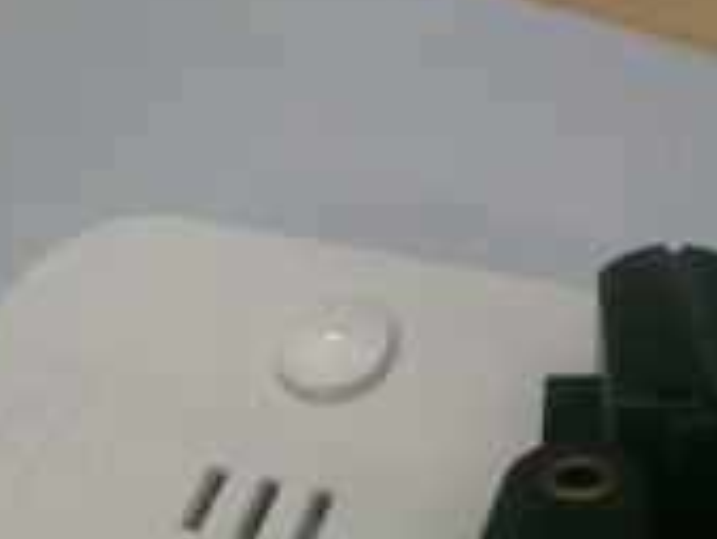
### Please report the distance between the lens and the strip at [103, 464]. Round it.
0.11 meters

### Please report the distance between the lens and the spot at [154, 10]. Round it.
0.23 meters

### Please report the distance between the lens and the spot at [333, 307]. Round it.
0.12 meters

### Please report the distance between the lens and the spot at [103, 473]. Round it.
0.11 meters

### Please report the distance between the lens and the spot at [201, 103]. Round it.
0.20 meters

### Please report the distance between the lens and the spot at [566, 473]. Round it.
0.07 meters

